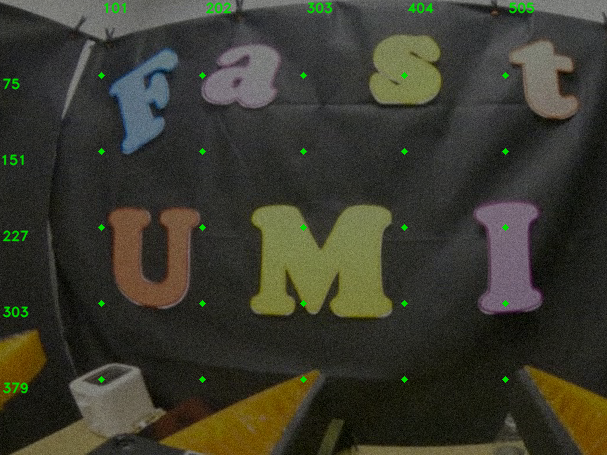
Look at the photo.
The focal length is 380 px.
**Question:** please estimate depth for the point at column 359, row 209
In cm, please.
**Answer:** 93.0 cm

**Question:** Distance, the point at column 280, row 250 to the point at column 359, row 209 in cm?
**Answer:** 23.7 cm

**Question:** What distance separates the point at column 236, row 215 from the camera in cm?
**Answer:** 100.7 cm

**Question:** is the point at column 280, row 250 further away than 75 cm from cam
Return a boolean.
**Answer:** true

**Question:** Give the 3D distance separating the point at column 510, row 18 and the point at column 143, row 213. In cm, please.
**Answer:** 134.4 cm

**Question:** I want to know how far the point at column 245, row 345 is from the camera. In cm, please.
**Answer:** 95.8 cm

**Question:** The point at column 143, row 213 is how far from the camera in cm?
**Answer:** 108.5 cm

